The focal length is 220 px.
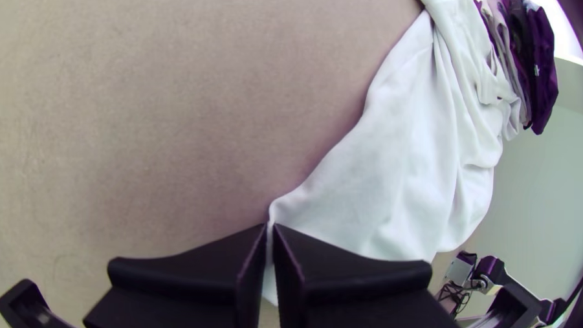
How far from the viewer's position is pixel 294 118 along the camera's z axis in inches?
4.48

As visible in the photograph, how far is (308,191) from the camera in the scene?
0.391ft

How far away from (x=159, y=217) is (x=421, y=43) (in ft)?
0.75

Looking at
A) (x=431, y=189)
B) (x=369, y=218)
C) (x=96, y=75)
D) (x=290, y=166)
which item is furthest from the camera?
(x=431, y=189)

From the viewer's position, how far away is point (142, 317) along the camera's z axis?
28 mm

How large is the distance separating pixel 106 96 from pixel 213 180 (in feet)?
0.21

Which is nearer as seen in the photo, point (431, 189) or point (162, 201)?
point (162, 201)

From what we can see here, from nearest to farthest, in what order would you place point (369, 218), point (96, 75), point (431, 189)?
1. point (96, 75)
2. point (369, 218)
3. point (431, 189)

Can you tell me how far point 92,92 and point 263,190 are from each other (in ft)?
0.32

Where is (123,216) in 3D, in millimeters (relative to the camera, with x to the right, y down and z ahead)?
(-77, 24, 80)

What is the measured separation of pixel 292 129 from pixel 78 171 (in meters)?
0.11

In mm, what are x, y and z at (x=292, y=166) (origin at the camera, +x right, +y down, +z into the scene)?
(1, 1, 119)

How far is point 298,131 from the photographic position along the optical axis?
11.7 centimetres

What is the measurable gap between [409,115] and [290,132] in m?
0.10

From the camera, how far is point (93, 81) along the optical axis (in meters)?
0.06

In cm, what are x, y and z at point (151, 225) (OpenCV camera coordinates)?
(-6.6, 2.9, 8.8)

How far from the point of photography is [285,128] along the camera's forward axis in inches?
4.43

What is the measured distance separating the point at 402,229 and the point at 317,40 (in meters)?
0.15

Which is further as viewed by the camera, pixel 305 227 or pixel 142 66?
pixel 305 227

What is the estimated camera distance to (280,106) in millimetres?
109

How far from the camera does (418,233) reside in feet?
0.53

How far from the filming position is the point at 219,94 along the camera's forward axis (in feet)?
0.30

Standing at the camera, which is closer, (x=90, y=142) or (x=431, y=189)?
(x=90, y=142)
